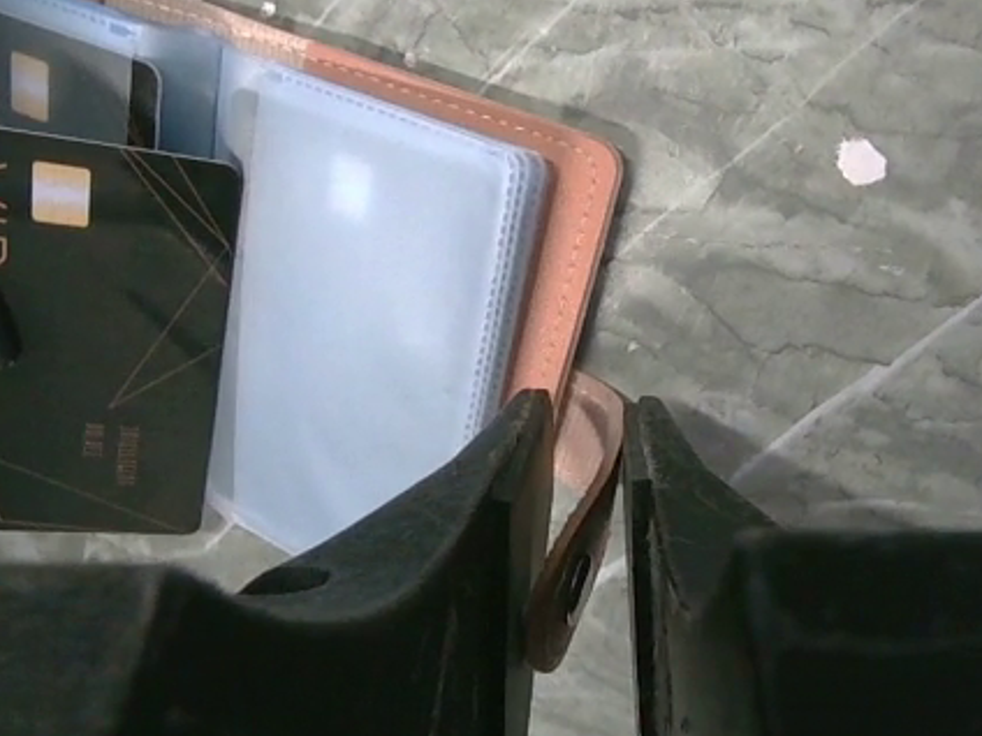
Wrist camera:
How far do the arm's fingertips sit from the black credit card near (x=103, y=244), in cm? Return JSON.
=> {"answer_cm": 9.2}
